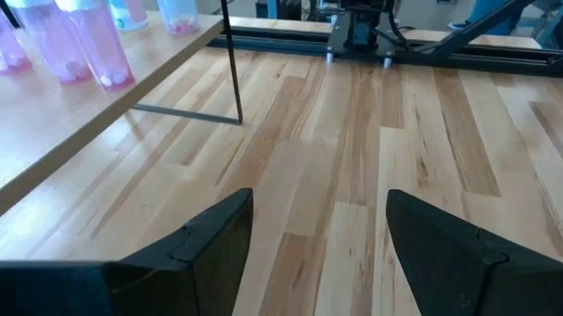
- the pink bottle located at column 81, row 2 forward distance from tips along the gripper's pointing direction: 3.9 inches.
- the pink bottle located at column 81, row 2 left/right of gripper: Left.
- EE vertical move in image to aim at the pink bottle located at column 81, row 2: Up.
